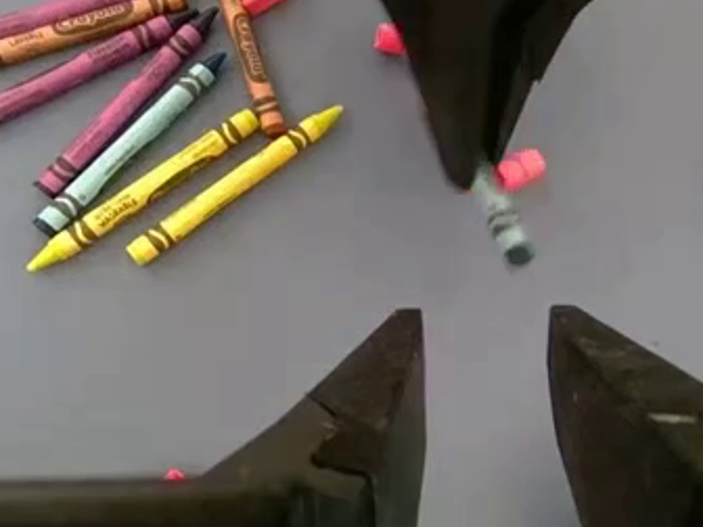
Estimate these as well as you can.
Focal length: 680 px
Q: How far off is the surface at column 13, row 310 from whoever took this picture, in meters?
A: Depth: 0.238 meters.
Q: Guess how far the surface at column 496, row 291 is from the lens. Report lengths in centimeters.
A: The camera is 25.5 centimeters from the surface at column 496, row 291.
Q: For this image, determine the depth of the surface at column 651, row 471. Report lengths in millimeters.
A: About 64 millimeters.
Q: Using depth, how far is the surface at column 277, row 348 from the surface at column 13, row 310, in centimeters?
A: About 8.8 centimeters.
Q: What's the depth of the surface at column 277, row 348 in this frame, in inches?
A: That's 9.6 inches.
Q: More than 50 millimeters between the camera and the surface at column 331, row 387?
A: yes
